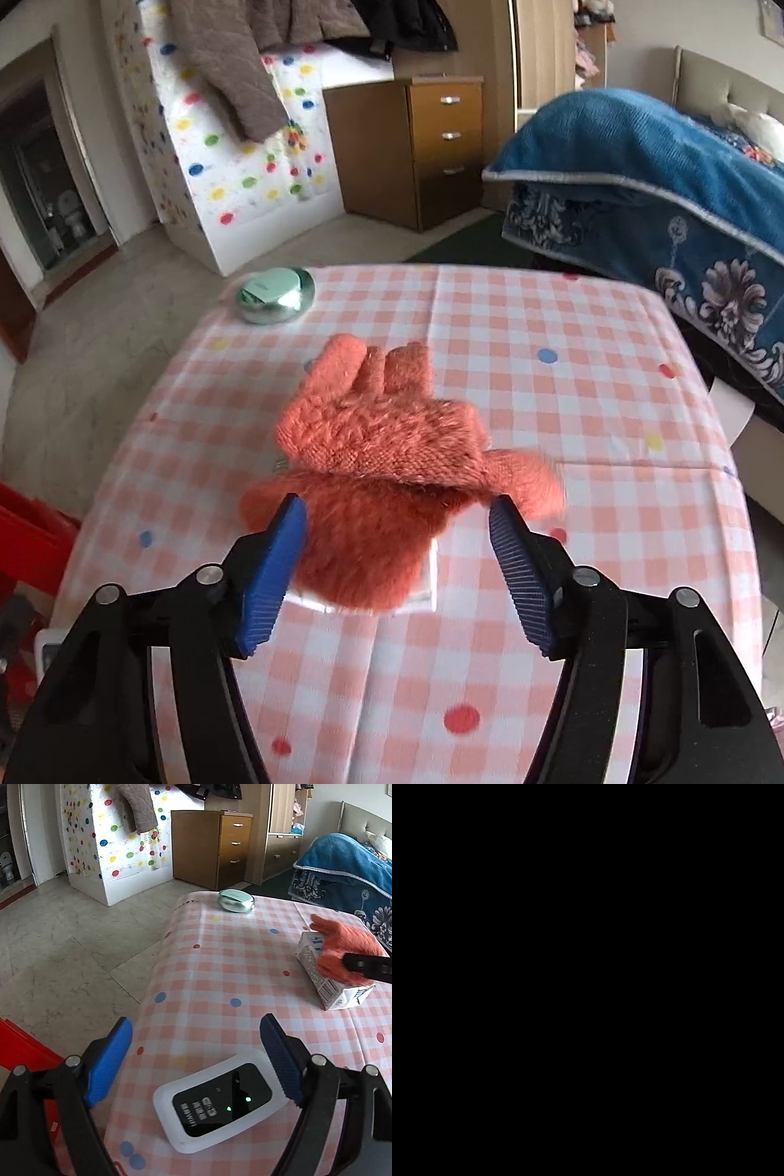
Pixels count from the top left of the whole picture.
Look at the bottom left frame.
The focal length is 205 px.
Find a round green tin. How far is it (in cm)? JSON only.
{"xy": [236, 900], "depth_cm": 32.9}
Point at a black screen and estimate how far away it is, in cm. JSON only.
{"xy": [219, 1101], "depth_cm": 12.1}
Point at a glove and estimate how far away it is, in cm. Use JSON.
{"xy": [339, 950], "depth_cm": 18.3}
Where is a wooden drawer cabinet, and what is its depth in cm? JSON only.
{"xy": [213, 846], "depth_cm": 116.0}
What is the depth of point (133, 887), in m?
1.304
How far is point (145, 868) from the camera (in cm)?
128.6
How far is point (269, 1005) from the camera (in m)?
0.202
